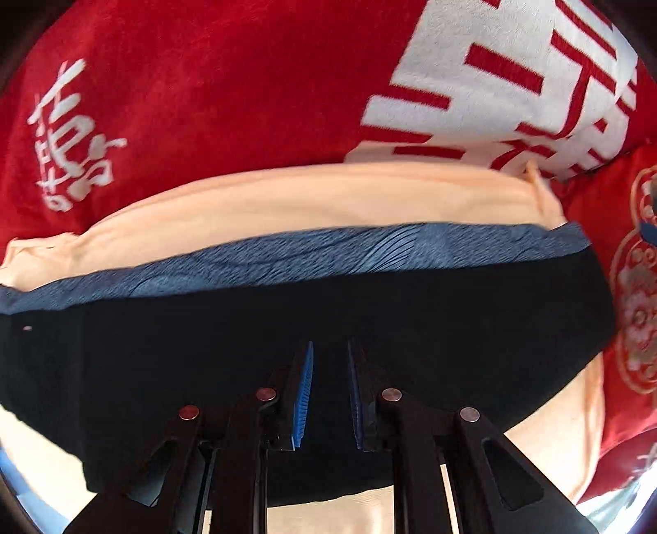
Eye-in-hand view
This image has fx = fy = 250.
Of the spot at pixel x=385, y=105 and the peach sheet near x=288, y=197, which lies nearer to the camera?
The spot at pixel x=385, y=105 is closer to the camera.
